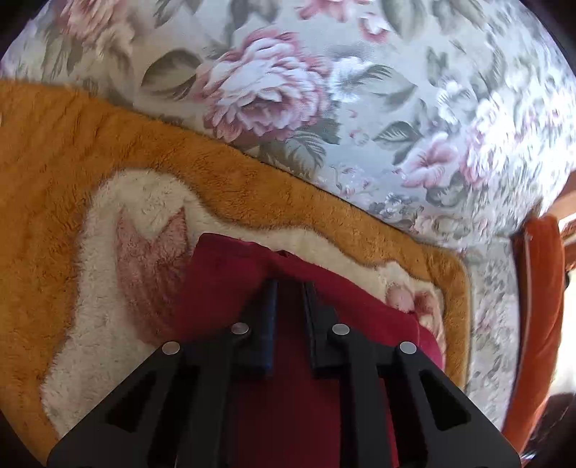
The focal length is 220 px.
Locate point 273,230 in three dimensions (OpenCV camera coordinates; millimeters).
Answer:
(-8, -3, 149)

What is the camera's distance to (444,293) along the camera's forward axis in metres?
0.259

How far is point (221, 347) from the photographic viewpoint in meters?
0.071

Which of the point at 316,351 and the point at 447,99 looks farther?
the point at 447,99

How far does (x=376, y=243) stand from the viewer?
0.699 ft

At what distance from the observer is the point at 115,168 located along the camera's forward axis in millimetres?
96

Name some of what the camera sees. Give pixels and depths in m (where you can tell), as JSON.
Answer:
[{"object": "orange cushion", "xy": [536, 305]}, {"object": "blanket", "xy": [72, 161]}, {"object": "garment", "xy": [223, 284], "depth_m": 0.114}]

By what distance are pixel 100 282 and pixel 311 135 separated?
15.8cm

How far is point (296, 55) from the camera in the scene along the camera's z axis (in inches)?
3.95

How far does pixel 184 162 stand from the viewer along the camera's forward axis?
0.411 feet

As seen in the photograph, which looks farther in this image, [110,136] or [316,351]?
[110,136]

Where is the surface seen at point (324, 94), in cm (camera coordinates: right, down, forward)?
(2.6, -9.2, 12.2)

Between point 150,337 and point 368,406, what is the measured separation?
9.1 centimetres

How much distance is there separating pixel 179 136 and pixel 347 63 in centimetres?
12.1

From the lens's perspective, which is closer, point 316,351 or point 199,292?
point 316,351

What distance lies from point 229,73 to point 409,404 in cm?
17.5

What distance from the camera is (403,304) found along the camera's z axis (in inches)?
8.12

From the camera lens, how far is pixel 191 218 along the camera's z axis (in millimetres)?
115
